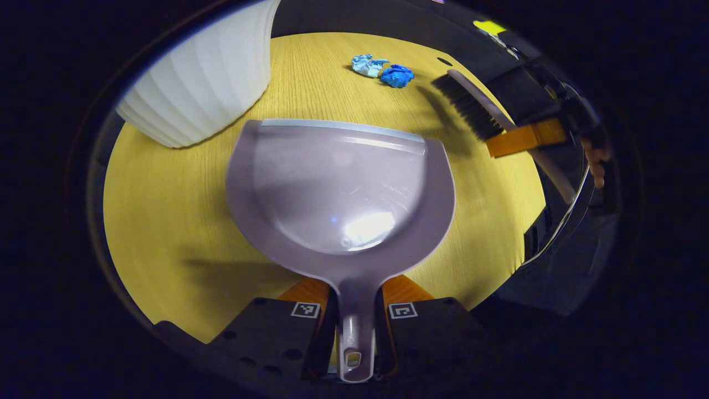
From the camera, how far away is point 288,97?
0.591ft

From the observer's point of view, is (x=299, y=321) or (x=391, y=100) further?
(x=391, y=100)

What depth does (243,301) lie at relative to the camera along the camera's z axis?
132 millimetres

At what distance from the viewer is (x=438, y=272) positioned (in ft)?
0.614

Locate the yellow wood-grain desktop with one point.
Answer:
[165,221]

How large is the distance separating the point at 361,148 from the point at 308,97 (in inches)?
4.53

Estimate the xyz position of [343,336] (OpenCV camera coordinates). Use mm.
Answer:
(-7, 104, 89)

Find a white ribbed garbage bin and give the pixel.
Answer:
(202, 77)

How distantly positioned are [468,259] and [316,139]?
0.851ft

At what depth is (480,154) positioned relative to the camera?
24.1 centimetres

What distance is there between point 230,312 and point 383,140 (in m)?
0.275

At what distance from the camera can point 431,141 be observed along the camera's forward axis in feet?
0.580

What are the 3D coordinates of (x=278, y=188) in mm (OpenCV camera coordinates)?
(-69, -15, 151)

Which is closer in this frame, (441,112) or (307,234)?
(307,234)

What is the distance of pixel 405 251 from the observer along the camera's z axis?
0.138m

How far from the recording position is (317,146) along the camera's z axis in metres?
0.162

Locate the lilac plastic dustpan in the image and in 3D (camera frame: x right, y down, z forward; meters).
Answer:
[341,188], at (-0.011, -0.015, 0.163)

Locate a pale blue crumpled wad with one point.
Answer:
(367,65)

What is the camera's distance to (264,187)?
148 mm

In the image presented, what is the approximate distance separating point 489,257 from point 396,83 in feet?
1.142

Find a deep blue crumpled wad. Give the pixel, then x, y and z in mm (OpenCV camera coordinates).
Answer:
(397, 76), at (66, -215, 194)

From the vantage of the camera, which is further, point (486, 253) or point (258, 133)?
point (486, 253)
